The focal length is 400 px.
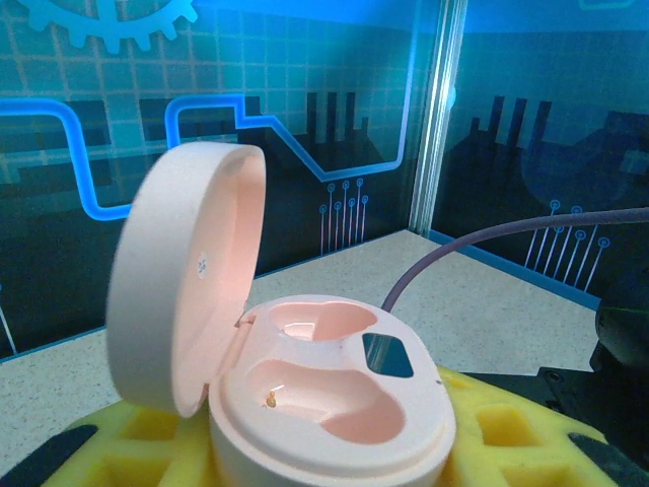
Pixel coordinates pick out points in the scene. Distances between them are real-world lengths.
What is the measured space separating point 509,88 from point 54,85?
707mm

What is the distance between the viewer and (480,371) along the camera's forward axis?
0.491 metres

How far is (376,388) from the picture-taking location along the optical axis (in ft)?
0.204

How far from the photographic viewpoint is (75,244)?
504 millimetres

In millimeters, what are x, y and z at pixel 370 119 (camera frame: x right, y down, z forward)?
(88, -234, 748)

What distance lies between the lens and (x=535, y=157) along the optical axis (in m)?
0.709

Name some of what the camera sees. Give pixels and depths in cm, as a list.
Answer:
- pink charging case (305, 458): 4.8 cm
- lid (184, 275): 4.3 cm

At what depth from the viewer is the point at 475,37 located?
74.2 centimetres

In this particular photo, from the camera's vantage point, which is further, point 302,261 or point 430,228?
point 430,228

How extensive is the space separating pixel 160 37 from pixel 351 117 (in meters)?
0.345

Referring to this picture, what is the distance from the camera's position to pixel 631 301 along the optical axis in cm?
15.8

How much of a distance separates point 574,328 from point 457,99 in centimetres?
48.3

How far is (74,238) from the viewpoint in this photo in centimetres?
50.1

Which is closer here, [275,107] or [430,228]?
[275,107]

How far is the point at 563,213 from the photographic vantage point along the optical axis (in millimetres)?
695

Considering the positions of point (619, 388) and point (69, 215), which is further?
point (69, 215)

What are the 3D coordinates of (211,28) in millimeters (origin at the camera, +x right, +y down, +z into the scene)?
(-149, -282, 516)

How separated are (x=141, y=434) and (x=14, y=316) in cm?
55.9
